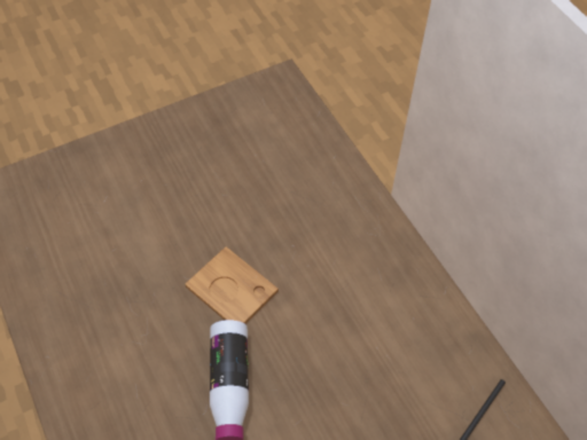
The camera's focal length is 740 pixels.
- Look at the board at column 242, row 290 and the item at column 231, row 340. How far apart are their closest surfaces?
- 0.5 centimetres
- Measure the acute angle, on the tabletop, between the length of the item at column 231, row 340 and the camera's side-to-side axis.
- 87 degrees
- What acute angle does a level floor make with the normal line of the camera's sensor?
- 57 degrees
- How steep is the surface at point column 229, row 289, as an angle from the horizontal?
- 1 degree
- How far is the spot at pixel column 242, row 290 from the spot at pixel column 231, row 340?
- 8.8 centimetres
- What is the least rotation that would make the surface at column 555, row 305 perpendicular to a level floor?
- 0 degrees
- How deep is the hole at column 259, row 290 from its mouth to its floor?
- 0.5 centimetres
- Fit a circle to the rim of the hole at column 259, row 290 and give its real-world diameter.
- 1.4 centimetres
